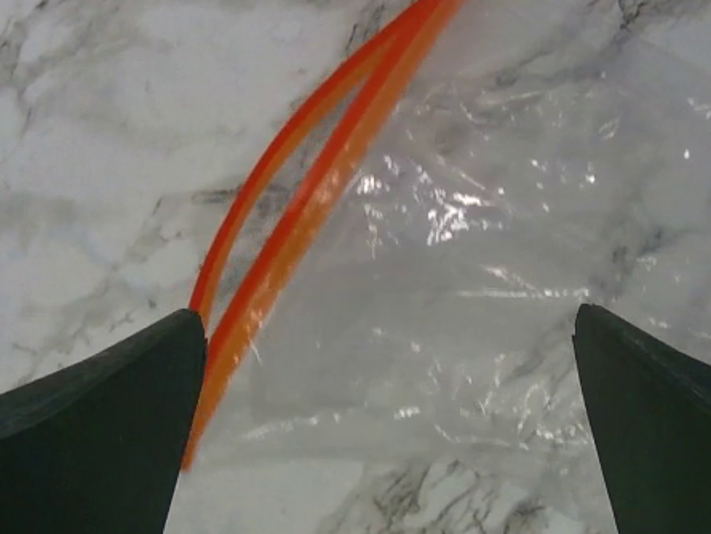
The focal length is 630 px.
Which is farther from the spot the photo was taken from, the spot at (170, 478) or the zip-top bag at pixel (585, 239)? The zip-top bag at pixel (585, 239) lies farther out.
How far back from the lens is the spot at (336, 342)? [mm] 281 mm, roughly.
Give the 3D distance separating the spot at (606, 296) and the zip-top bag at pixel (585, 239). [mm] Roughly 28 mm in a straight line.
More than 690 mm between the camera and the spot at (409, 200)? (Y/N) N
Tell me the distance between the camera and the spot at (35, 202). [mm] About 281 mm from the camera.
